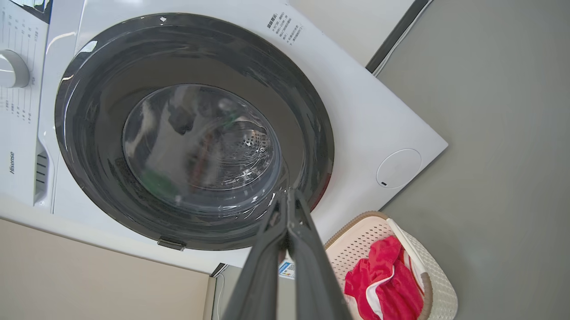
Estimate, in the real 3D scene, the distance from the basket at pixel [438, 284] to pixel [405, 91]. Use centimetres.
64.6 cm.
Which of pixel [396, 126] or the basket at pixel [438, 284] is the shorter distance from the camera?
The basket at pixel [438, 284].
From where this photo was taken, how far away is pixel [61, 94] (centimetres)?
32.0 cm.
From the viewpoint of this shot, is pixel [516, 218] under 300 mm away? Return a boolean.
False
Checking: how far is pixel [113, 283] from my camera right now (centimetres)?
135.7 cm.
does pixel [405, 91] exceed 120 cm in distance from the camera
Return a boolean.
False
